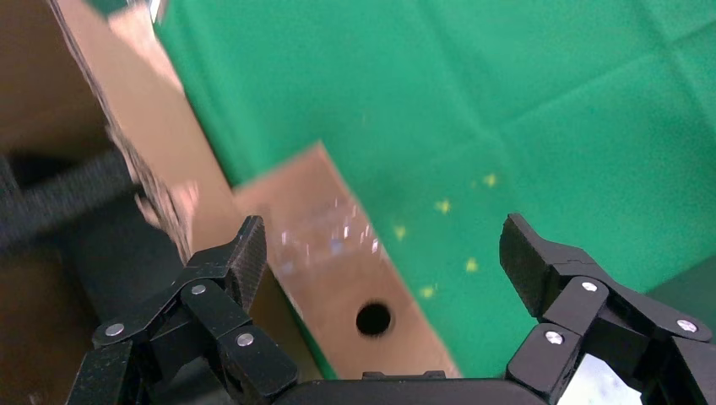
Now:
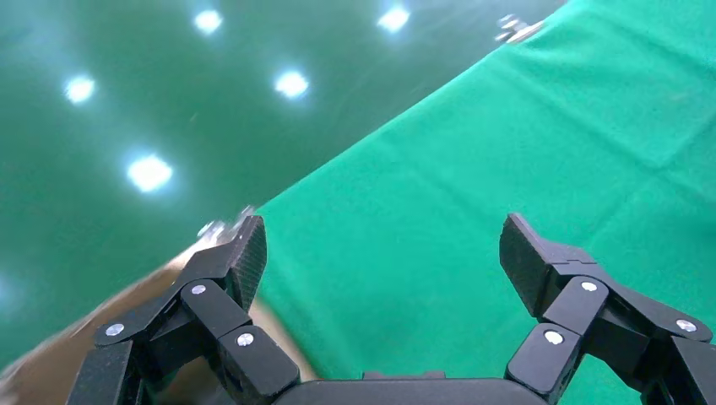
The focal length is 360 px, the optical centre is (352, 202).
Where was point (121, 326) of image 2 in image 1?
on the gripper
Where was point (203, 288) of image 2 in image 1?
on the gripper
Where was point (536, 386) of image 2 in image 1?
on the gripper
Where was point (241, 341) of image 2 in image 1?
on the gripper
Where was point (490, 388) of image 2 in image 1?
on the gripper
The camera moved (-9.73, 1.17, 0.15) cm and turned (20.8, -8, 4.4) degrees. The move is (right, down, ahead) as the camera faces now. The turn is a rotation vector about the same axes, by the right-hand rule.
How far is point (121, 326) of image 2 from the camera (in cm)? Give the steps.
Same point in image 1: it moves with the camera, so can't triangulate
Depth by eye ~ 9.5 cm
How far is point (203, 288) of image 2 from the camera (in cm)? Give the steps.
Same point in image 1: it moves with the camera, so can't triangulate
Depth by eye ~ 10.3 cm
